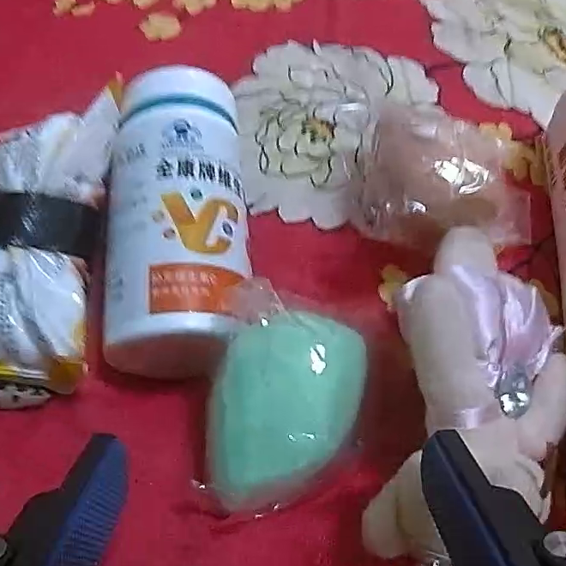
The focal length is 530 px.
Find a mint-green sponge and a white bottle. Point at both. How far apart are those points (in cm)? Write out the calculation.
Mint-green sponge: pixel (285, 406), depth: about 12.9 cm
White bottle: pixel (182, 218), depth: about 15.7 cm
Gap in the image plane: about 6.0 cm
Depth gap = 15.7 - 12.9 = 2.8 cm
Total distance = sqrt(gap in the image plane^2 + depth gap^2) = sqrt(6.0^2 + 2.8^2) = 6.6 cm
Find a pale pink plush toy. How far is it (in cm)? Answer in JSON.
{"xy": [482, 346], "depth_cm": 13.5}
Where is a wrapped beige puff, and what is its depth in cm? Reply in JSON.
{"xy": [430, 183], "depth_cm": 16.0}
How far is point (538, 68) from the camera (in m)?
0.231
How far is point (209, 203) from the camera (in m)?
0.163
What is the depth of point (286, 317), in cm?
14.3
